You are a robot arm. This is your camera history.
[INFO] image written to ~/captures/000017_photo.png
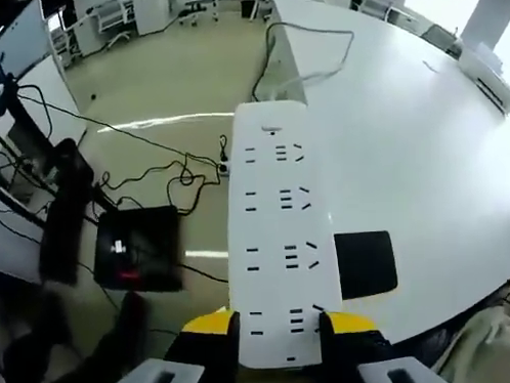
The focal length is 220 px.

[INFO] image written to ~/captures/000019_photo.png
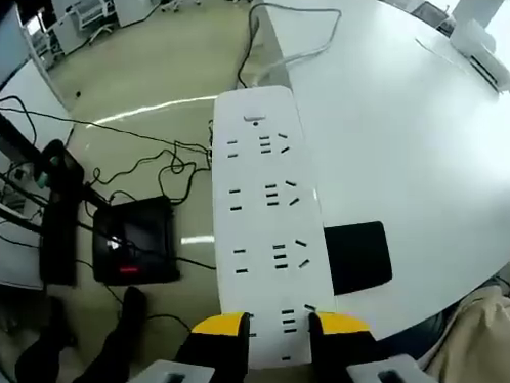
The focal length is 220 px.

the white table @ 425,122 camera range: 0.223 m
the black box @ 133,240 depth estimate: 0.768 m
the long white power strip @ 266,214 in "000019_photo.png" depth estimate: 0.143 m
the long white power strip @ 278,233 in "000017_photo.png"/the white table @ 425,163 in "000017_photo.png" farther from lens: the white table
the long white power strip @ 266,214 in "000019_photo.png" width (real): 0.072 m
